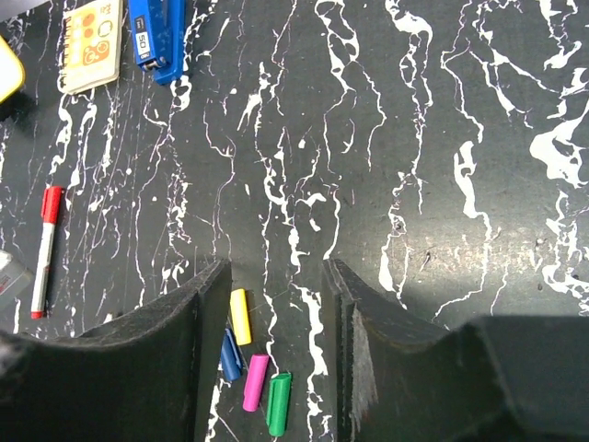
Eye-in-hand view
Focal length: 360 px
What camera-frame translation would place the yellow cap seen at (x=240, y=318) exactly where the blue cap seen at (x=230, y=354) is (left/right, up/down, forward/back)? Answer in inches. Use signs: + is right and down and forward.
(-0.3, 1.1, 0.0)

Which direction should the gripper move sideways to give the red cap seen at (x=50, y=209) a wide berth?
right

In this photo, which way must the blue cap seen at (x=230, y=354) travel vertically to reach the red cap seen at (x=50, y=209): up or down?
up

